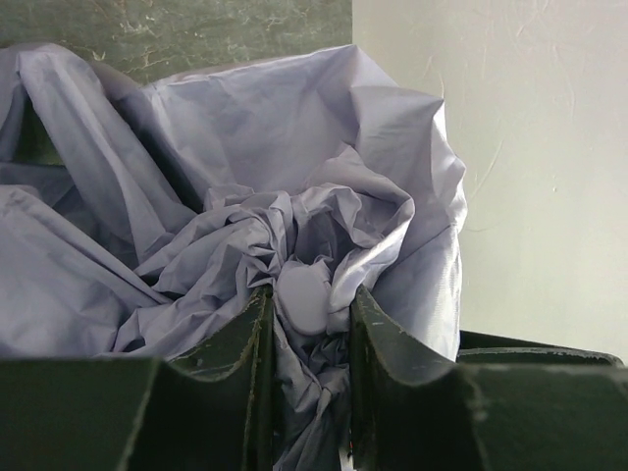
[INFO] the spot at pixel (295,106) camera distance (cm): 21.6
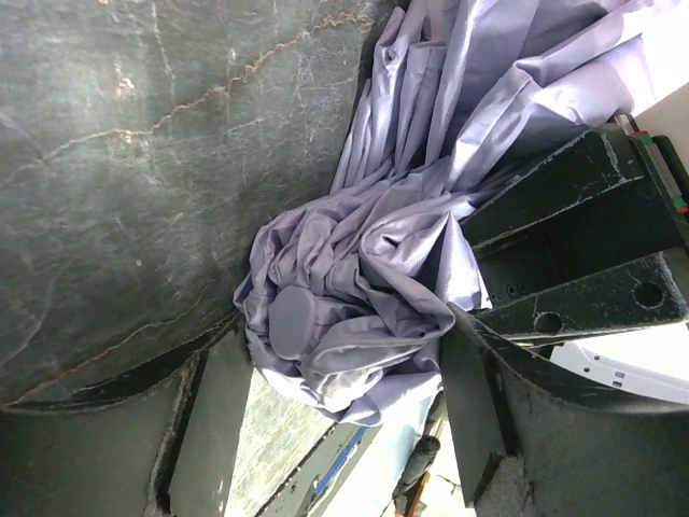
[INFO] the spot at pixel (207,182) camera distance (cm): 11.0
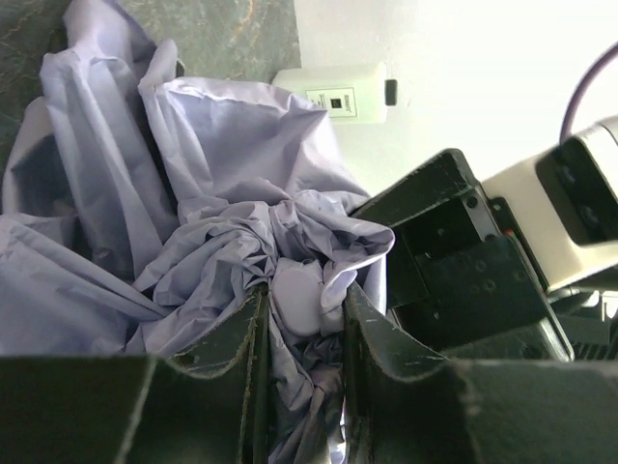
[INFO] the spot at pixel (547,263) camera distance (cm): 17.1
